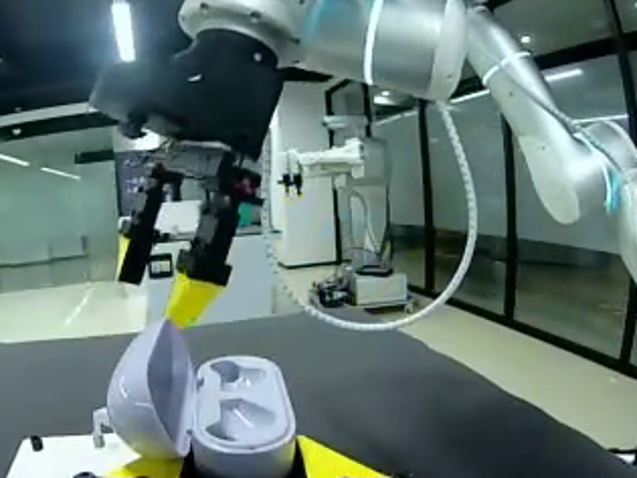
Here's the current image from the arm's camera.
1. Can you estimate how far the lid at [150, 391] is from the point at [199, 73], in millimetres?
roughly 208mm
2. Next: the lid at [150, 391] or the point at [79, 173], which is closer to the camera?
The lid at [150, 391] is closer to the camera.
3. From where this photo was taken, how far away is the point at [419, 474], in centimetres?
Its depth is about 28.2cm.
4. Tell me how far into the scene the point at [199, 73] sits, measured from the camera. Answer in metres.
0.241m.
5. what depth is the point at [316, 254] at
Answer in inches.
I'd say 175.7in.
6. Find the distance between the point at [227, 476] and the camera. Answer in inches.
Roughly 3.5in.
